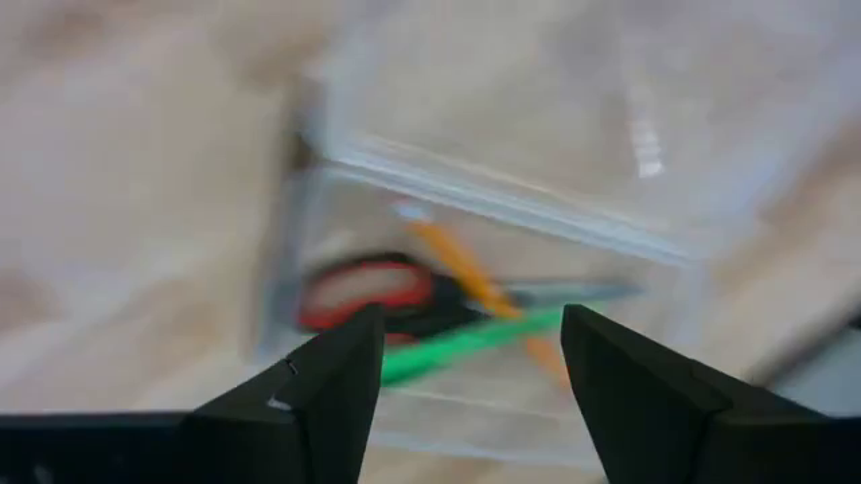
| forward reach from the jaw tips to the red-handled scissors at <363, 292> | 11.3cm |
| the red-handled scissors at <363, 292> left-right relation to gripper | Left |
